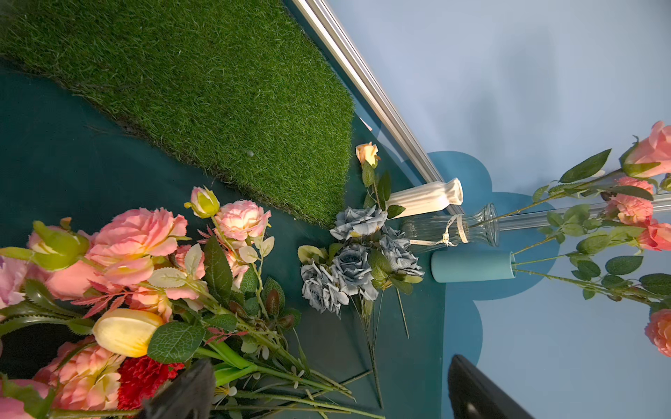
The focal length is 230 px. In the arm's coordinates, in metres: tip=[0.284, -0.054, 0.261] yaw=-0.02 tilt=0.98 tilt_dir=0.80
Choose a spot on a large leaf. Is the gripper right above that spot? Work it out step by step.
Large leaf: pixel (175, 341)
Where the gripper would land: (192, 310)
Gap right in the picture ≈ -0.016 m
Gap up in the picture ≈ -0.019 m
Picture right, in the arm's axes = (cos(yaw), sin(yaw)) = (cos(-0.02), sin(-0.02)) = (1.000, -0.020)
Picture up, in the arm's axes = (-sin(yaw), cos(yaw)) = (0.020, 1.000)
Move = gap right × picture right + gap up × picture up = -0.016 × (1.000, -0.020) + (-0.019) × (0.020, 1.000) = (-0.016, -0.019) m
Goal = tip + move = (0.284, -0.054) + (-0.016, -0.019) = (0.268, -0.073) m
Distance to move = √((-0.016)² + (-0.019)²) = 0.025 m
Lined up (within 0.02 m)? 0.025 ≥ 0.02, so no
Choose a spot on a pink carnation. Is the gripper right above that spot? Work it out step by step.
Pink carnation: pixel (241, 219)
Where the gripper would land: (192, 310)
Gap right in the picture ≈ 0.038 m
Gap up in the picture ≈ 0.088 m
Picture right, in the arm's axes = (cos(yaw), sin(yaw)) = (cos(-0.02), sin(-0.02)) = (1.000, -0.020)
Picture up, in the arm's axes = (-sin(yaw), cos(yaw)) = (0.020, 1.000)
Move = gap right × picture right + gap up × picture up = 0.038 × (1.000, -0.020) + 0.088 × (0.020, 1.000) = (0.040, 0.087) m
Goal = tip + move = (0.284, -0.054) + (0.040, 0.087) = (0.324, 0.033) m
Distance to move = √(0.040² + 0.087²) = 0.096 m
Lined up (within 0.02 m)? 0.096 ≥ 0.02, so no
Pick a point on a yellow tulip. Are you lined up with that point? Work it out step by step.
Yellow tulip: pixel (124, 329)
Where the gripper would land: (192, 310)
Gap right in the picture ≈ -0.049 m
Gap up in the picture ≈ -0.007 m
Picture right, in the arm's axes = (cos(yaw), sin(yaw)) = (cos(-0.02), sin(-0.02)) = (1.000, -0.020)
Picture up, in the arm's axes = (-sin(yaw), cos(yaw)) = (0.020, 1.000)
Move = gap right × picture right + gap up × picture up = -0.049 × (1.000, -0.020) + (-0.007) × (0.020, 1.000) = (-0.049, -0.006) m
Goal = tip + move = (0.284, -0.054) + (-0.049, -0.006) = (0.235, -0.060) m
Distance to move = √((-0.049)² + (-0.006)²) = 0.049 m
Lined up (within 0.02 m)? 0.049 ≥ 0.02, so no
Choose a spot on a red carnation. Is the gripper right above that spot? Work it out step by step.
Red carnation: pixel (145, 374)
Where the gripper would land: (192, 310)
Gap right in the picture ≈ -0.030 m
Gap up in the picture ≈ -0.046 m
Picture right, in the arm's axes = (cos(yaw), sin(yaw)) = (cos(-0.02), sin(-0.02)) = (1.000, -0.020)
Picture up, in the arm's axes = (-sin(yaw), cos(yaw)) = (0.020, 1.000)
Move = gap right × picture right + gap up × picture up = -0.030 × (1.000, -0.020) + (-0.046) × (0.020, 1.000) = (-0.031, -0.045) m
Goal = tip + move = (0.284, -0.054) + (-0.031, -0.045) = (0.253, -0.099) m
Distance to move = √((-0.031)² + (-0.045)²) = 0.055 m
Lined up (within 0.02 m)? 0.055 ≥ 0.02, so no
